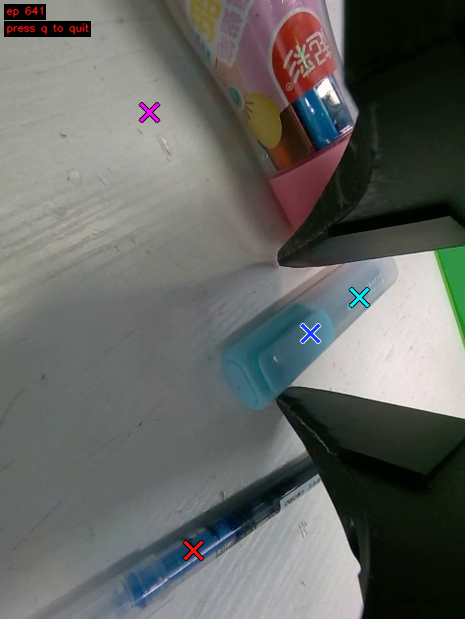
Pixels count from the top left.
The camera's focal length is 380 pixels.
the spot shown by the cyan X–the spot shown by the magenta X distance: 0.11 m
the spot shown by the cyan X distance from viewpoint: 0.16 m
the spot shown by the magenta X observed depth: 0.12 m
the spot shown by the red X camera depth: 0.11 m
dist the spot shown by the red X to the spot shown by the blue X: 0.08 m
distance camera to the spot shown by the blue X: 0.14 m
